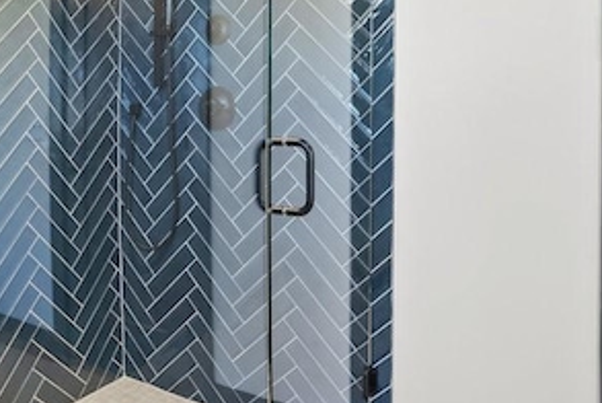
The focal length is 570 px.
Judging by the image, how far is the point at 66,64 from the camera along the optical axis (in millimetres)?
2087

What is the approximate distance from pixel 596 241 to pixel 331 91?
87 centimetres

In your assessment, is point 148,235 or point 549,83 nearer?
point 549,83

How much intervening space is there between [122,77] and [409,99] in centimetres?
112

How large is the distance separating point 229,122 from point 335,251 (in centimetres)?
57

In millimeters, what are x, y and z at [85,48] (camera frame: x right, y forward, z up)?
(-873, 2135, 618)

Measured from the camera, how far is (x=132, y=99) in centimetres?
222

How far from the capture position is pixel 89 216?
2257 millimetres

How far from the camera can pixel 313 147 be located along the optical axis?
194 centimetres

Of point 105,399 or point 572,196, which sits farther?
point 105,399

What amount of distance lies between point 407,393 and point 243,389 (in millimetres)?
556

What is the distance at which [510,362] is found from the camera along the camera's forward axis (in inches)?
79.2

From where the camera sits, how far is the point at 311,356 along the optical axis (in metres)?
1.98

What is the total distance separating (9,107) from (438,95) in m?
1.50

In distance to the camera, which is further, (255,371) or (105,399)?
(105,399)

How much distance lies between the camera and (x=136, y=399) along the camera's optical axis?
2296 millimetres

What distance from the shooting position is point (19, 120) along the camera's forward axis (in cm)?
194

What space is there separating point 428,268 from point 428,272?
0.04 feet

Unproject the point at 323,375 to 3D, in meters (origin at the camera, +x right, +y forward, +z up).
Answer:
(0.05, 2.03, -0.56)

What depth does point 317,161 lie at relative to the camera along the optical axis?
1.95 meters

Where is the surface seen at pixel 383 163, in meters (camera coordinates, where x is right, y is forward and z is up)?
(0.27, 2.10, 0.14)
